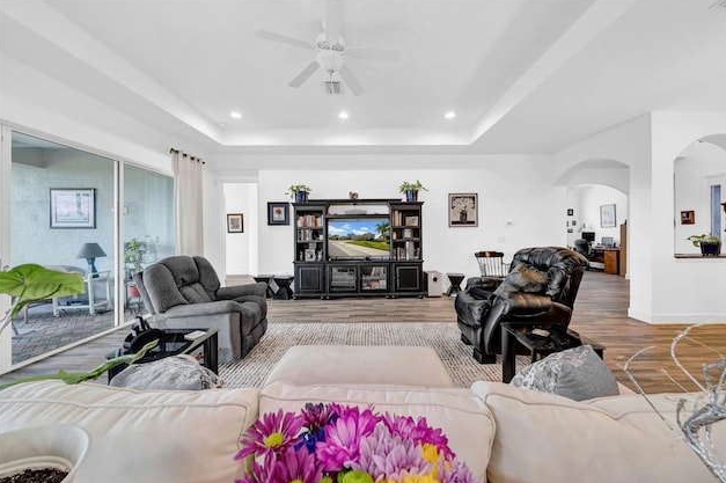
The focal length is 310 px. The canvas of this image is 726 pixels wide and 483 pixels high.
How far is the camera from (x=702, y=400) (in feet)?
1.99

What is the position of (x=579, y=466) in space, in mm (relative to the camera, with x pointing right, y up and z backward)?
(478, -495, -686)

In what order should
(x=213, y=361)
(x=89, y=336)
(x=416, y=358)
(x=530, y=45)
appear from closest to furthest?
(x=416, y=358)
(x=213, y=361)
(x=530, y=45)
(x=89, y=336)

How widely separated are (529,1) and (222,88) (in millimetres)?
3408

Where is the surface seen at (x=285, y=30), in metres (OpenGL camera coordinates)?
(-0.70, 1.92, -2.85)

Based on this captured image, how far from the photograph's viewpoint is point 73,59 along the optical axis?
9.19 ft

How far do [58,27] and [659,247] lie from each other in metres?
6.79

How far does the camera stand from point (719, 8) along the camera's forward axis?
6.99 ft

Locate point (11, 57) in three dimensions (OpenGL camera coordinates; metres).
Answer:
(-3.07, 1.61, -2.76)

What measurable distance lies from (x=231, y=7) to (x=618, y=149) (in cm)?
525

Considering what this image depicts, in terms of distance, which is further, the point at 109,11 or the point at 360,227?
the point at 360,227

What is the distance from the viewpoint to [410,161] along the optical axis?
6.23 m

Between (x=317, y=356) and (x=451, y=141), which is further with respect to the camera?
(x=451, y=141)

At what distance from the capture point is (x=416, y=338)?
358 cm

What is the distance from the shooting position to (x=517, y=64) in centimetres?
334

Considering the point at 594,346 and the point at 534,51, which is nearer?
the point at 594,346

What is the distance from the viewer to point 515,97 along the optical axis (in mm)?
3757

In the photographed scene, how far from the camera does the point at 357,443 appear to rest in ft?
1.44

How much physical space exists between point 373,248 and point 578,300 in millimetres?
3705

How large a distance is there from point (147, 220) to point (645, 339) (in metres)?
6.61

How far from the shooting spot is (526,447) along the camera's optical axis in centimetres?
71

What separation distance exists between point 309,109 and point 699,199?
789cm

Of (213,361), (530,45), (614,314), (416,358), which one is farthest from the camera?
(614,314)
